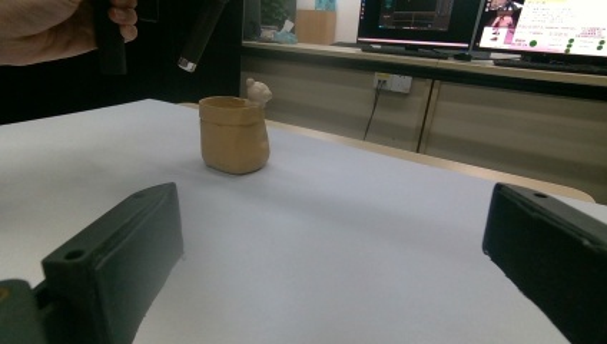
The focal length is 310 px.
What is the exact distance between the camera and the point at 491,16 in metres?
1.419

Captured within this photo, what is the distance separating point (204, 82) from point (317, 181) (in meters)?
1.054

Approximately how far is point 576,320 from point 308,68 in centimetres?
164.1

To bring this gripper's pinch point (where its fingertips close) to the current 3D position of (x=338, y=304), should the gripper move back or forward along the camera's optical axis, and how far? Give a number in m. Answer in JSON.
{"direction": "forward", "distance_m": 0.090}

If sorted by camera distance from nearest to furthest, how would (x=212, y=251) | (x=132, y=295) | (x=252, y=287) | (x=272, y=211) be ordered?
1. (x=132, y=295)
2. (x=252, y=287)
3. (x=212, y=251)
4. (x=272, y=211)

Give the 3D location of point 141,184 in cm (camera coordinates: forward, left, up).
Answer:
(33.6, 17.6, -1.4)

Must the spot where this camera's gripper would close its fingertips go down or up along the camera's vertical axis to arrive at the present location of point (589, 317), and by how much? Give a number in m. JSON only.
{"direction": "down", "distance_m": 0.024}

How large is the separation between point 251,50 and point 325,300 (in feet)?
5.638

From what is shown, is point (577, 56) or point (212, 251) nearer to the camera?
point (212, 251)

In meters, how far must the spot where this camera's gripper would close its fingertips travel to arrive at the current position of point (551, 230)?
0.064

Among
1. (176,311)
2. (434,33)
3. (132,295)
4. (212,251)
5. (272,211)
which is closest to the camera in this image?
(132,295)

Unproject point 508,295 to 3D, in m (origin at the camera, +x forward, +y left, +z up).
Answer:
(0.216, -0.144, -0.087)

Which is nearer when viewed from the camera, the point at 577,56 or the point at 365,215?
the point at 365,215

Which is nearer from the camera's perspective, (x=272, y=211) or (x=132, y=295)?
(x=132, y=295)

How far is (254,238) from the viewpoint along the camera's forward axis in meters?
0.261

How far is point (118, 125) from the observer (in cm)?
51.0

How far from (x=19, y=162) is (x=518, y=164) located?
1591 millimetres

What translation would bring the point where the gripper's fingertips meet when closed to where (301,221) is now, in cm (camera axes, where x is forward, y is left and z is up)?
(17.5, 1.0, -3.9)

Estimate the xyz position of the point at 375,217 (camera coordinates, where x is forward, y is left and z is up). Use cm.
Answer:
(30.1, -7.0, -4.4)

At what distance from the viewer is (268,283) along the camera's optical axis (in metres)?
0.217

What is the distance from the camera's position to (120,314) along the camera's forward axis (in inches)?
2.42

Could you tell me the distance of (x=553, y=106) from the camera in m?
1.200

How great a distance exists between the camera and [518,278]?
8.0cm

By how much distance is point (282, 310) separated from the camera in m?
0.197

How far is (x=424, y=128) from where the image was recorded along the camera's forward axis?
4.739ft

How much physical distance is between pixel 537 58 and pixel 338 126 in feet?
3.086

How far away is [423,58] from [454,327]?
1.512 meters
